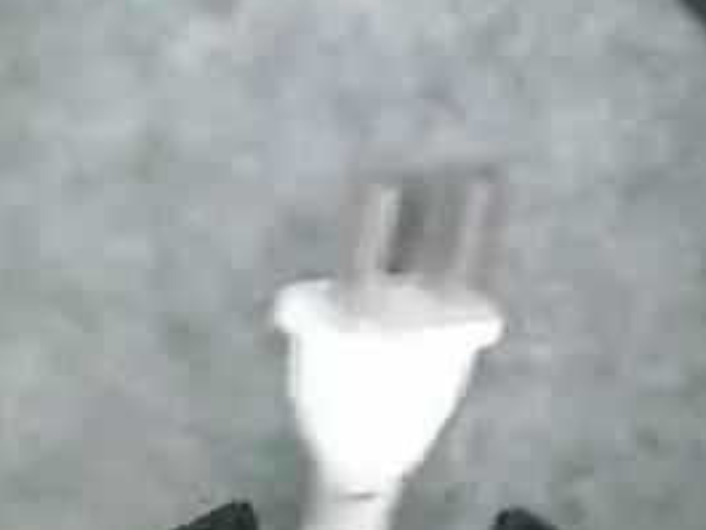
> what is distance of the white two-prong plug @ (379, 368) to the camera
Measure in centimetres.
Maybe 13.8 centimetres.
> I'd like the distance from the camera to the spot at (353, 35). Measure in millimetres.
135 millimetres or so.
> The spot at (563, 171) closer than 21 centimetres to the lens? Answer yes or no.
Yes
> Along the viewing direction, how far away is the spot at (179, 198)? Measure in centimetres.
13.9 centimetres.
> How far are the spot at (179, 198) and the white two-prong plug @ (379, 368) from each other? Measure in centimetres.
They're about 3.0 centimetres apart.
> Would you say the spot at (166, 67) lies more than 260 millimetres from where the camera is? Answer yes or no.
No
